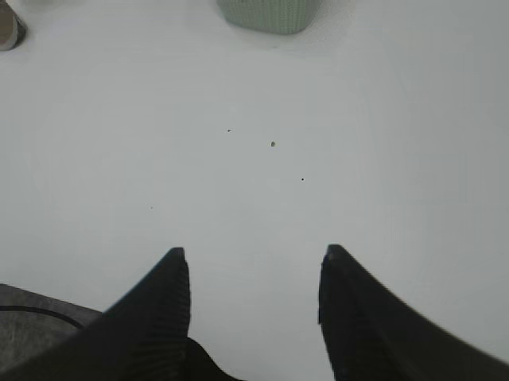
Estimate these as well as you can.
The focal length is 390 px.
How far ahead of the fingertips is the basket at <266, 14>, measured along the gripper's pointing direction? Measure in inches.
17.2 in
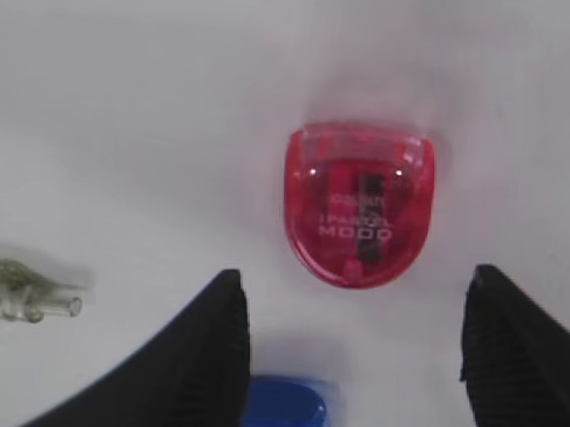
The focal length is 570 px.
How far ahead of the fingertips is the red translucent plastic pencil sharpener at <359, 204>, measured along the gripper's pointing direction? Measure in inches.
0.8 in
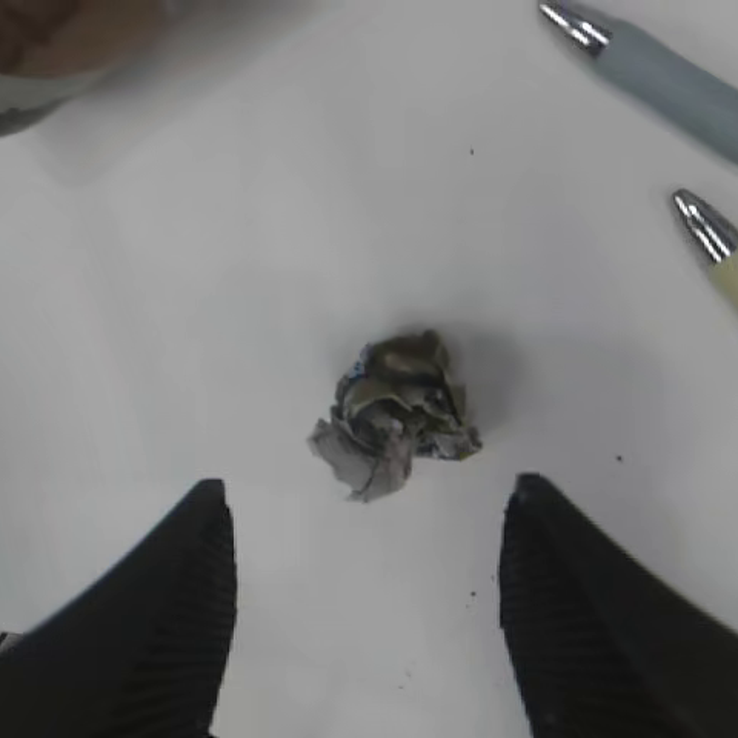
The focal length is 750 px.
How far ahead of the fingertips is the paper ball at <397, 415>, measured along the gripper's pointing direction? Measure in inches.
1.6 in
